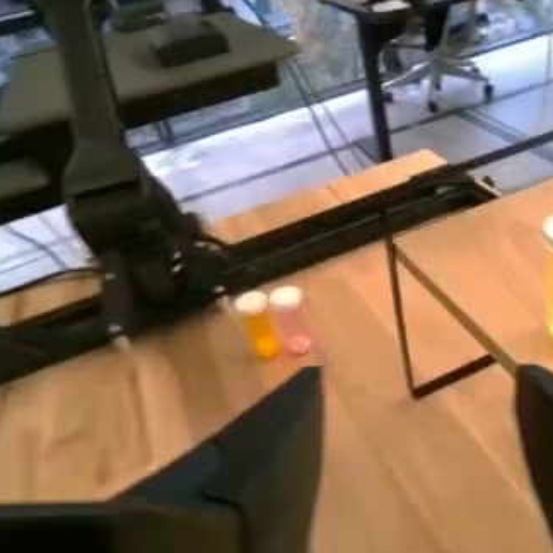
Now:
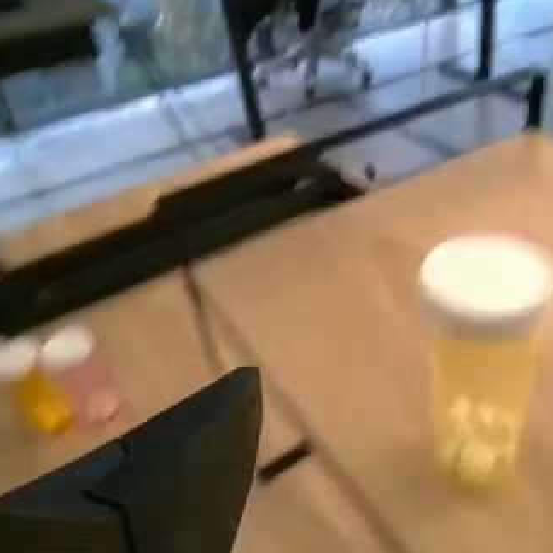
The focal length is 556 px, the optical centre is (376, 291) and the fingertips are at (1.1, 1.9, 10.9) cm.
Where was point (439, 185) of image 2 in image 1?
[550, 195]
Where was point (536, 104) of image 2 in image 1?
out of view
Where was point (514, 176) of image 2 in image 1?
out of view
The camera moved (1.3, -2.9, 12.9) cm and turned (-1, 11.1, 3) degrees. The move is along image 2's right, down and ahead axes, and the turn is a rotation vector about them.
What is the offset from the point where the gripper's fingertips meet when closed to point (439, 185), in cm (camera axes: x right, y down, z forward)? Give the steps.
Same point in image 1: (550, 195)
Lens distortion: small
Without the rotation = (550, 195) rotated by (1, -11.1, -3) degrees = (432, 183)
Shift in x = 432 − 439 = -7 px, too small to triangulate
Estimated depth ≈ 25.6 cm
Right of the camera = (x − centre x) × depth ÷ focal length = (439 − 376) × 25.6 ÷ 556 = 2.9 cm
Down from the camera = (y − centre y) × depth ÷ focal length = (185 − 291) × 25.6 ÷ 556 = -4.9 cm
From the fingertips = (right, down, depth) − fingertips = (2.9, -4.9, 25.6) − (1.1, 1.9, 10.9) = (1.8, -6.8, 14.7) cm
Between the fingers? no
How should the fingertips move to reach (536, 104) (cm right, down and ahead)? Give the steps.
Same point in image 1: out of view, so can't triangulate
Estimated depth ≈ 29.2 cm
Right of the camera = (x − centre x) × depth ÷ focal length = (536 − 376) × 29.2 ÷ 556 = 8.4 cm
Down from the camera = (y − centre y) × depth ÷ focal length = (104 − 291) × 29.2 ÷ 556 = -9.8 cm
From the fingertips = (right, down, depth) − fingertips = (8.4, -9.8, 29.2) − (1.1, 1.9, 10.9) = (7.3, -11.7, 18.3) cm
Between the fingers? no
